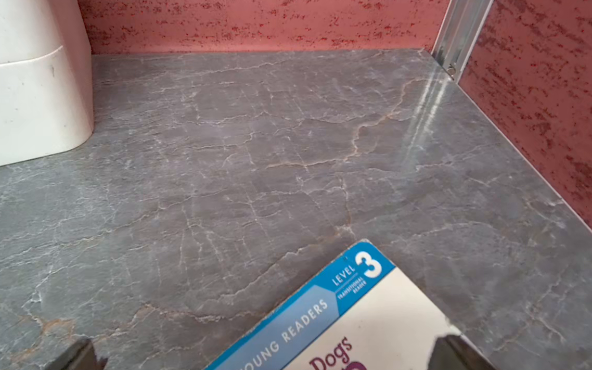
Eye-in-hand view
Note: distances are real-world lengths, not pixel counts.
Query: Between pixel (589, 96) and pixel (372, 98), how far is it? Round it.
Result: Best guess: 19 centimeters.
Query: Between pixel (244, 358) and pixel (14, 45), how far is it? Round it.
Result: Best guess: 23 centimeters.
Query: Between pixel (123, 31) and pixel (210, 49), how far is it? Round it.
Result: Best guess: 11 centimeters.
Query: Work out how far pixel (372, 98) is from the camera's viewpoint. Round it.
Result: It's 36 centimeters away.
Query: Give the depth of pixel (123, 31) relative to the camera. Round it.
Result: I'd estimate 39 centimeters.
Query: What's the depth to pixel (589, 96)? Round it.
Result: The camera is 34 centimeters from pixel (589, 96).
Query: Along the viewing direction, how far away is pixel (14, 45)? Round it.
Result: I'd estimate 20 centimeters.
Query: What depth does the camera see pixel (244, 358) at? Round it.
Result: The camera is 18 centimeters from pixel (244, 358).
